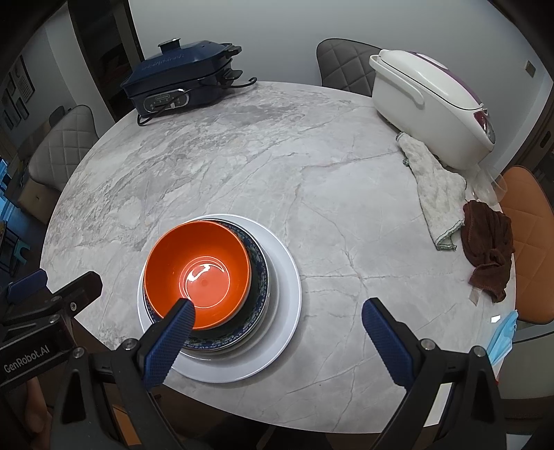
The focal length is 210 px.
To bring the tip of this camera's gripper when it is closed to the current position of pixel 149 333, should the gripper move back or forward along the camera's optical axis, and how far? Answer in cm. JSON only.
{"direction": "back", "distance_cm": 5.5}

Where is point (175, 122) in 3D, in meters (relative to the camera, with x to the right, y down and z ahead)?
(-0.274, -0.311, 0.454)

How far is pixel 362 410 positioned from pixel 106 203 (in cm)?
58.2

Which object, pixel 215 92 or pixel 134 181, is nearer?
pixel 134 181

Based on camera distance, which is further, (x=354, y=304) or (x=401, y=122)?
(x=401, y=122)

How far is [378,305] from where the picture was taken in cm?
10.0

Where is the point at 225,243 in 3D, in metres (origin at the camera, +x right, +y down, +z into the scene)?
(-0.055, 0.004, 0.216)

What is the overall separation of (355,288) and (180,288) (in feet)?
0.70

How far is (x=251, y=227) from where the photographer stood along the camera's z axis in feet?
0.91

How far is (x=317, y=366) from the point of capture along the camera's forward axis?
21.9 centimetres

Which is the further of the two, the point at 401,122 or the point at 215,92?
the point at 215,92

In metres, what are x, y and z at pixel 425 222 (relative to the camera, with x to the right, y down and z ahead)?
(0.254, -0.029, 0.301)

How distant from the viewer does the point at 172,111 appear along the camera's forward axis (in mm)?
485

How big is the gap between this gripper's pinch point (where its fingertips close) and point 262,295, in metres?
0.07

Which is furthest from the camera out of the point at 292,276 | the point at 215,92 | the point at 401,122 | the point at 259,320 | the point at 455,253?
the point at 215,92

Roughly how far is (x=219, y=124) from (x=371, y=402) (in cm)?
58.9

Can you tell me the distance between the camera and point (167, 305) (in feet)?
0.62

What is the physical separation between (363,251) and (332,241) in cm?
4.7

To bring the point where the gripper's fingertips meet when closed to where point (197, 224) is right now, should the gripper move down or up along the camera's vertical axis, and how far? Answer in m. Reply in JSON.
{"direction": "up", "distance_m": 0.051}

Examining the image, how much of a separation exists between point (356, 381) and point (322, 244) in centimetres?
19.2

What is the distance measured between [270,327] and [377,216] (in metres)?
0.23

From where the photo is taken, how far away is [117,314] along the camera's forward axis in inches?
9.68

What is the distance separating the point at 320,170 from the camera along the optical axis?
1.149 feet

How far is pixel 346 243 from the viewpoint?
289mm

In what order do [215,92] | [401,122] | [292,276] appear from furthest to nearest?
[215,92], [401,122], [292,276]

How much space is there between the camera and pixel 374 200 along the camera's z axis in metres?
0.32

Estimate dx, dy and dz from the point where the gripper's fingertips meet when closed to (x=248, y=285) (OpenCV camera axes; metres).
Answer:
(-0.028, 0.004, 0.054)
